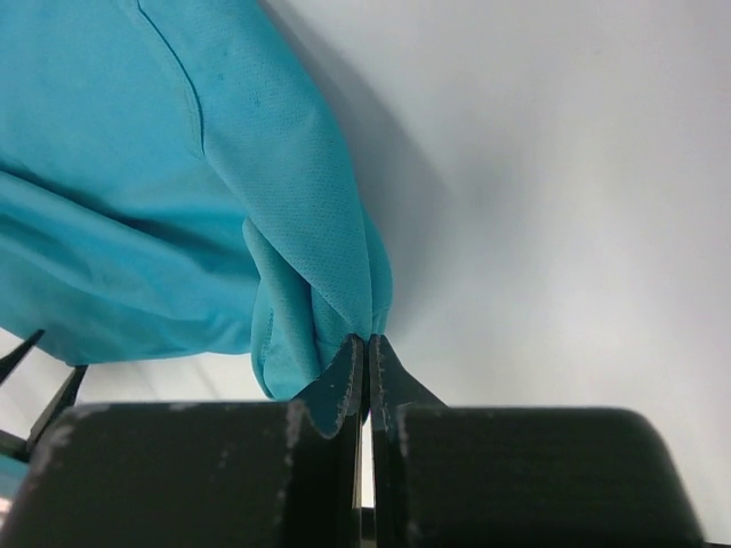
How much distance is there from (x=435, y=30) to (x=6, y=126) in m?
0.25

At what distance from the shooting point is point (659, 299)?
7.09 inches

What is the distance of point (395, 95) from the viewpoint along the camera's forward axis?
0.593ft

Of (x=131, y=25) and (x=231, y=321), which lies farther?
(x=231, y=321)

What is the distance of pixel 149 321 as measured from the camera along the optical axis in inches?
12.07

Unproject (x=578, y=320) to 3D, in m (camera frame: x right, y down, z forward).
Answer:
(0.094, 0.019, 0.201)

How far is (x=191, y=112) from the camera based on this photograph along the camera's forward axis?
0.659 ft

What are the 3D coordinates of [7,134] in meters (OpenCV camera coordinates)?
(-0.212, -0.083, 0.257)

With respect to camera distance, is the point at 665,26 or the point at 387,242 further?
the point at 387,242

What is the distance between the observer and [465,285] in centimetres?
21.7

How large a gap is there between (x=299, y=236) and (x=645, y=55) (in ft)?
0.43

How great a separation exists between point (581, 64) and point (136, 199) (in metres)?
0.23

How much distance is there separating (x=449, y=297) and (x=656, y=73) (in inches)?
4.88

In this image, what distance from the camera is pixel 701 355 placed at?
18.5cm

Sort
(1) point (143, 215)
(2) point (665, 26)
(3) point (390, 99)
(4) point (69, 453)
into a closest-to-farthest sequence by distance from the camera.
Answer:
(4) point (69, 453)
(2) point (665, 26)
(3) point (390, 99)
(1) point (143, 215)

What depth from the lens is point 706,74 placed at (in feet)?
0.45

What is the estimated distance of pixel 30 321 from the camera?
0.34 meters

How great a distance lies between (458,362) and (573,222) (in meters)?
0.10

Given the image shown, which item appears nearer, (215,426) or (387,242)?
(215,426)

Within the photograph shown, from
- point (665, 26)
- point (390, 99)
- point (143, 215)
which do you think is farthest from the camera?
point (143, 215)

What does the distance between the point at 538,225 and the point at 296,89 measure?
11.3 cm

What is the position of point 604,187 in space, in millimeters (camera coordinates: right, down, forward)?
(88, -34, 166)

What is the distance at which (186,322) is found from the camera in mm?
294
